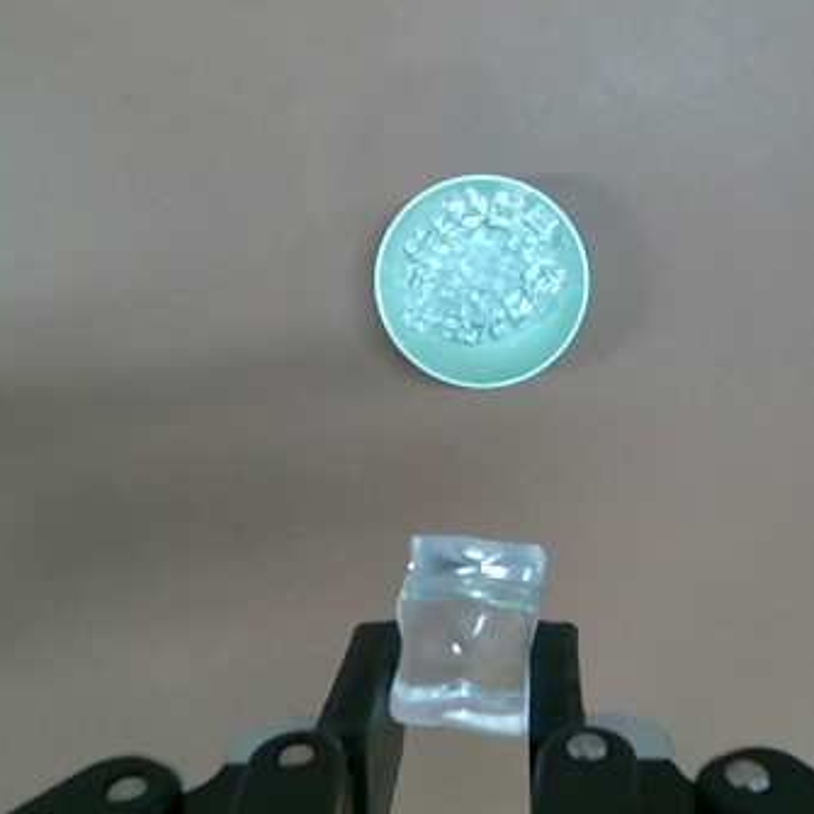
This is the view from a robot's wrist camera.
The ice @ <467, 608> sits 15.6 cm from the camera.
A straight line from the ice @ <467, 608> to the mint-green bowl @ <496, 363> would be 46.2 cm long.
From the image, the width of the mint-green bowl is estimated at 13.6 cm.
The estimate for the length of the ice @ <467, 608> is 3.2 cm.
